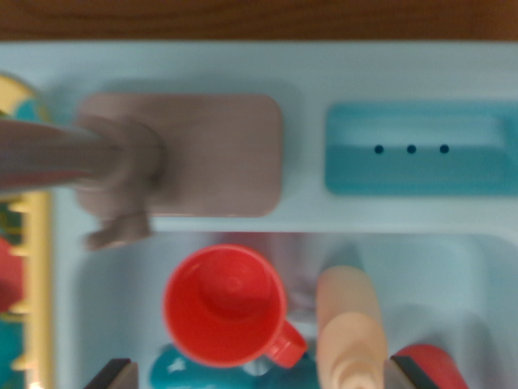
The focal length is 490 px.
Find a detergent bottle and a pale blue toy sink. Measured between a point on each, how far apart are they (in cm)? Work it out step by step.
Detergent bottle: pixel (350, 327), depth ≈ 19.8 cm
Pale blue toy sink: pixel (454, 275), depth ≈ 27.1 cm
Gap across the image ≈ 7.0 cm
Depth gap = 27.1 - 19.8 = 7.3 cm
Distance = √(gap across the image² + depth gap²) = √(7.0² + 7.3²) = 10.1 cm
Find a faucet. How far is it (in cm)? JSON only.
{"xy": [57, 154], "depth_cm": 12.2}
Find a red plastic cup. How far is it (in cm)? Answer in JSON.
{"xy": [225, 304], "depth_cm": 27.4}
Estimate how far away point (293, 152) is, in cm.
20.7
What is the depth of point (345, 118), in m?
0.24
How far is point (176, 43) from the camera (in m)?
0.20
